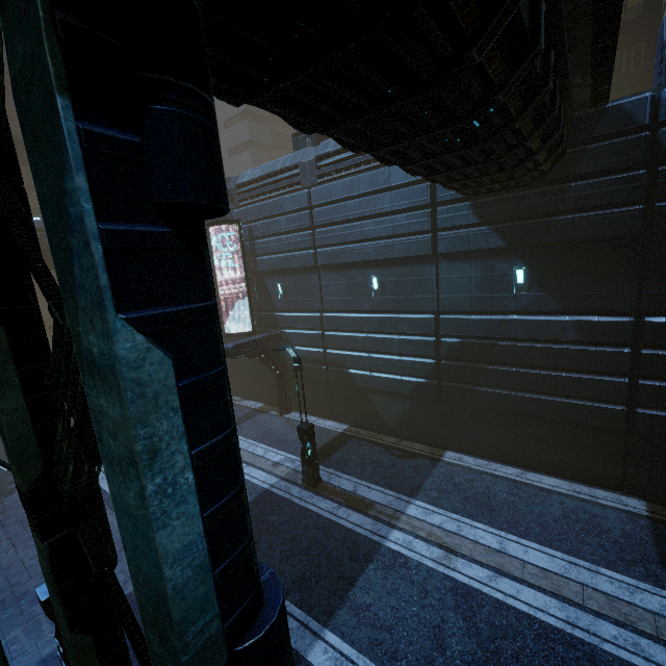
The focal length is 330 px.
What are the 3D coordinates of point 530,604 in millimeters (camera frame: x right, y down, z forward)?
(4652, 6395, 7855)

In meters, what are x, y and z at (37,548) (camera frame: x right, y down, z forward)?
(-2.70, 1.97, 3.04)

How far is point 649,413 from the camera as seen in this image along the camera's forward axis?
396 inches

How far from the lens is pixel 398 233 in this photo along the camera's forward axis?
44.6 feet

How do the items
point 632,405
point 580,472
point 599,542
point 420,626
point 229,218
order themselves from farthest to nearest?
1. point 229,218
2. point 580,472
3. point 632,405
4. point 599,542
5. point 420,626

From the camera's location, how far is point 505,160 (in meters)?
7.46

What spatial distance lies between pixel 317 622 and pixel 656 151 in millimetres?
14811

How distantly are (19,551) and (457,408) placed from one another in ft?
53.3

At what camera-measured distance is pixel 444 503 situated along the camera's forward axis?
11328 mm

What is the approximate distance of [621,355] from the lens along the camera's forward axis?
33.3 ft

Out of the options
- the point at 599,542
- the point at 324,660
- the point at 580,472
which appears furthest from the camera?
the point at 580,472

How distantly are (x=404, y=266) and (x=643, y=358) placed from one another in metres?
8.24

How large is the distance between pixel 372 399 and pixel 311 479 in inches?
204

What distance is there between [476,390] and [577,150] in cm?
844

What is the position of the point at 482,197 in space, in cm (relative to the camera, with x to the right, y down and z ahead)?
(525, -478, 1171)

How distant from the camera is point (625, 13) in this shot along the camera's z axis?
69.6ft

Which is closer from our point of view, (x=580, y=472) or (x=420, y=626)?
(x=420, y=626)

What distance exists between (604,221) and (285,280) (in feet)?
44.3

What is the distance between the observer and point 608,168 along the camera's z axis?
9.48 metres

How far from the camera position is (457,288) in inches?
506

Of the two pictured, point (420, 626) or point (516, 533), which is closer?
point (420, 626)

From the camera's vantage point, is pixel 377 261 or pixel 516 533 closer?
pixel 516 533

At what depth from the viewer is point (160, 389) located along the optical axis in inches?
41.4
